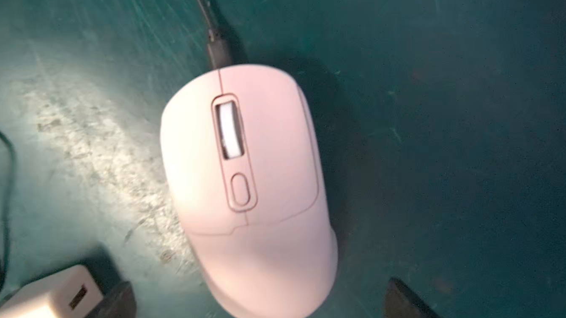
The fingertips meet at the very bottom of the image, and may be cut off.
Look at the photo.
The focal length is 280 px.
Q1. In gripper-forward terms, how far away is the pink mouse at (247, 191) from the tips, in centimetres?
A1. 1.8 cm

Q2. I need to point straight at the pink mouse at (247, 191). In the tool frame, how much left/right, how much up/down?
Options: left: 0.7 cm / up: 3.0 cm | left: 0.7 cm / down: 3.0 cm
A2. left: 0.7 cm / up: 3.0 cm

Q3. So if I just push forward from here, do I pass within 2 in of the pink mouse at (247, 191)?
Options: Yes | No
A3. Yes

